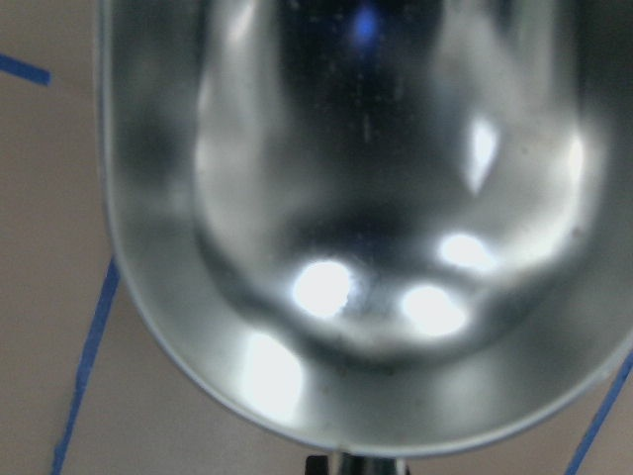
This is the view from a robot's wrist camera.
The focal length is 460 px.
The 3D distance between the surface at 600,255 and the surface at 603,232 comes to 0.9 cm.
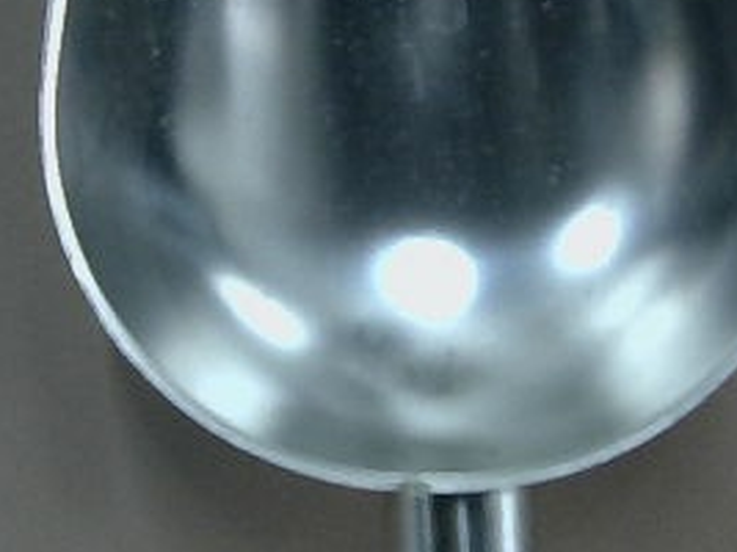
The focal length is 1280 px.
The 3D distance between the surface at 589,409 and the surface at 100,357 comes to 8.3 cm.
